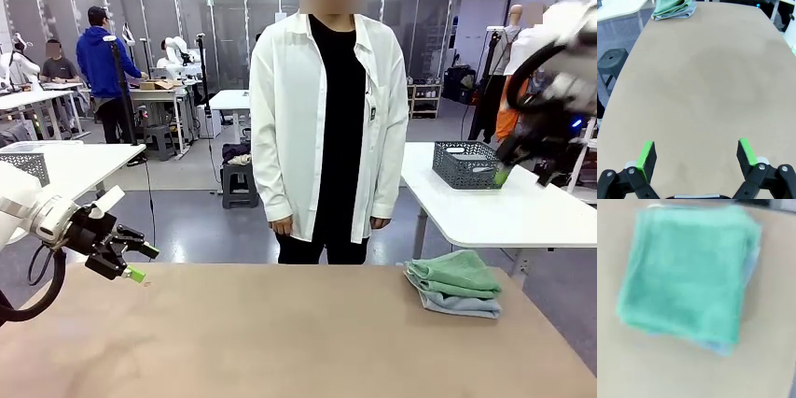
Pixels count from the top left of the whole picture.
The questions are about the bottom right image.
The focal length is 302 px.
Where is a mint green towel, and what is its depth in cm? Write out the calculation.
Position in the image: (691, 276)
Endpoints: (675, 336), (703, 207)
Apparent size = sqrt((703 - 675)^2 + (336 - 207)^2) = 132 px
Physical size ≈ 17.8 cm
Depth = focal length * physical size / apparent size = 302 * 17.8 / 132 = 40.7 cm
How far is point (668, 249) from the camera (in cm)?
39.2
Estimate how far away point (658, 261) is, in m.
0.395
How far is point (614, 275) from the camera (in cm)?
46.6
